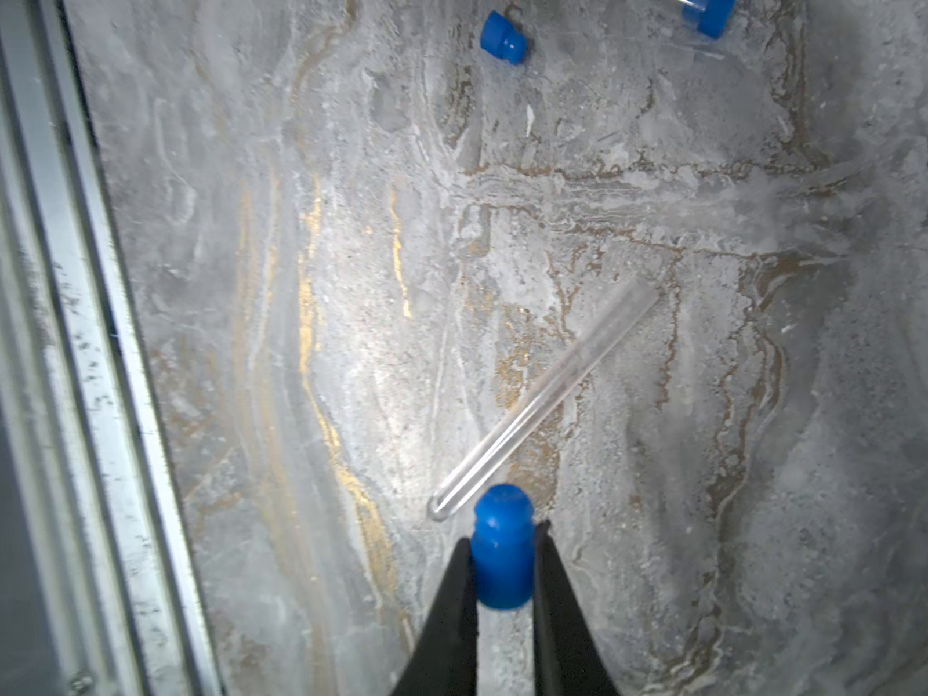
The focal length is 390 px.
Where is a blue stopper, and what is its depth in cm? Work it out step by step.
Location: (502, 544)
Opposite edges: (470, 546), (533, 547)
Apparent size = √((533 − 470)² + (547 − 546)²) = 63 px
Real size ≈ 1.4 cm
Distance from the camera = focal length × real size / apparent size = 390 × 1.4 / 63 = 8.7 cm
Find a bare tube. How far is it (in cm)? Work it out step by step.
Location: (637, 296)
Opposite edges: (431, 518), (649, 284)
Apparent size = √((649 − 431)² + (518 − 284)²) = 320 px
Real size ≈ 15.5 cm
Distance from the camera = focal length × real size / apparent size = 390 × 15.5 / 320 = 18.9 cm
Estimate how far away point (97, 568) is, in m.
0.214
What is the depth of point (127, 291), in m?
0.216
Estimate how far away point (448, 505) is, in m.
0.200
